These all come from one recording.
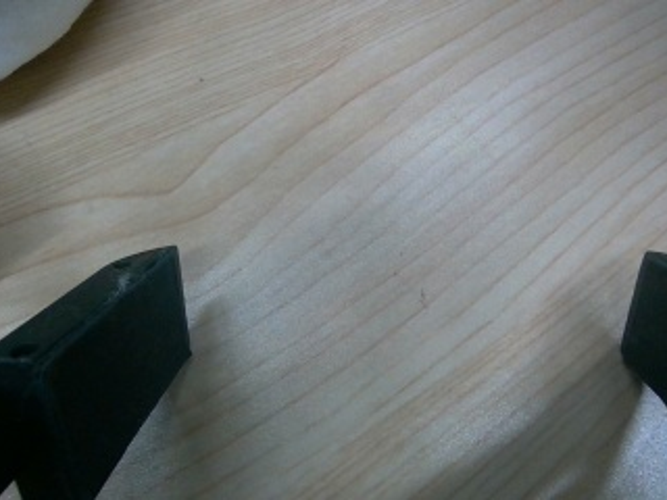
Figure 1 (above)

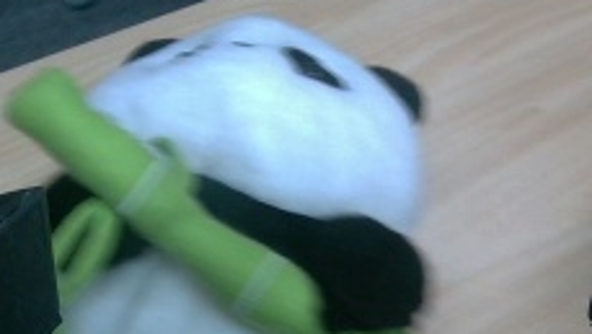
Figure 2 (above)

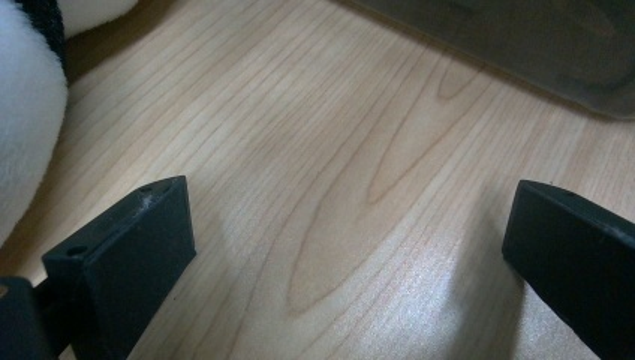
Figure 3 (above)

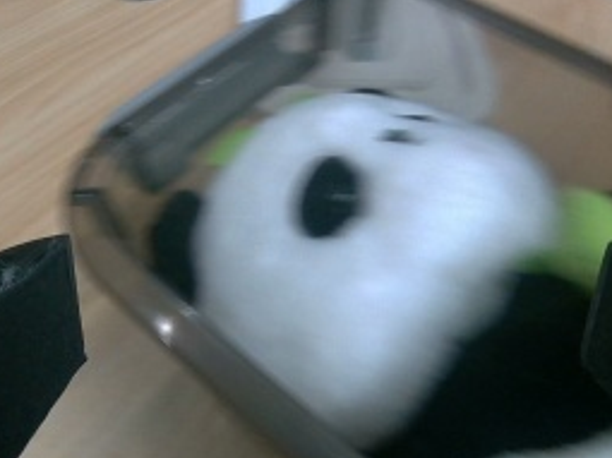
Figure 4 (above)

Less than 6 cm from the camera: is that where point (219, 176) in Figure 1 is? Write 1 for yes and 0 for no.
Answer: 0
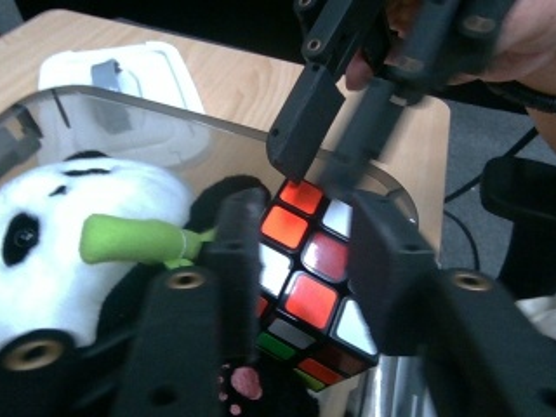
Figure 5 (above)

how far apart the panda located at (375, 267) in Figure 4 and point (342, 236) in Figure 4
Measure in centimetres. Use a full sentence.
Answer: The straight-line distance between the panda located at (375, 267) in Figure 4 and point (342, 236) in Figure 4 is 1.4 cm.
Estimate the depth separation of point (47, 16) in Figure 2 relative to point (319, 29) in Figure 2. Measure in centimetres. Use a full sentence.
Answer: Seen from the camera, point (47, 16) in Figure 2 lies further off than point (319, 29) in Figure 2 by about 101.6 cm.
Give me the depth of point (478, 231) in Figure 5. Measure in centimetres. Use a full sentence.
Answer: By my estimate, point (478, 231) in Figure 5 is 117.1 cm from the camera.
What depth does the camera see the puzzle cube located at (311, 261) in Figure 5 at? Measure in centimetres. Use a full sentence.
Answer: From the lens, the puzzle cube located at (311, 261) in Figure 5 is about 13.9 cm away.
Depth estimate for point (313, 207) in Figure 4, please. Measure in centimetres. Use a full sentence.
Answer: The camera sees point (313, 207) in Figure 4 at a depth of 15.5 cm.
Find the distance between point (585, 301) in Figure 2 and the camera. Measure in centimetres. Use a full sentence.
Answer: The z-distance from the camera to point (585, 301) in Figure 2 is 25.5 cm.
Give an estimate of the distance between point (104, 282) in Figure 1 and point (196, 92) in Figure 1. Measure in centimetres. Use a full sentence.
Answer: Measured in 3D, the distance from point (104, 282) in Figure 1 to point (196, 92) in Figure 1 is 7.4 cm.
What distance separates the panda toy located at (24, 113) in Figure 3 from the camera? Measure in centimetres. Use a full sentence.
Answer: The distance between the lens and the panda toy located at (24, 113) in Figure 3 is 7.5 cm.
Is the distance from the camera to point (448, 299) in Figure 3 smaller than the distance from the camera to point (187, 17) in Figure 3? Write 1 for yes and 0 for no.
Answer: 1
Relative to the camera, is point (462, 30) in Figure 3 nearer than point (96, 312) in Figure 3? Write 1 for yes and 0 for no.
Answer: 0
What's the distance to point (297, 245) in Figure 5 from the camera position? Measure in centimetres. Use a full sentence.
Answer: The distance between the camera and point (297, 245) in Figure 5 comes out to 14.1 cm.
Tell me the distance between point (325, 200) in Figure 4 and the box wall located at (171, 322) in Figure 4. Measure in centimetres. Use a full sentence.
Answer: In the real scene, point (325, 200) in Figure 4 and the box wall located at (171, 322) in Figure 4 are separated by 6.0 cm, point to point.
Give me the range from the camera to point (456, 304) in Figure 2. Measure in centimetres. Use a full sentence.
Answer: Looking through the camera, point (456, 304) in Figure 2 is about 25.3 cm away.
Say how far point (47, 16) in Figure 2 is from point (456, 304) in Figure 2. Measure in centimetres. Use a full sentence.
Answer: The distance of point (47, 16) in Figure 2 from point (456, 304) in Figure 2 is about 140.1 cm.
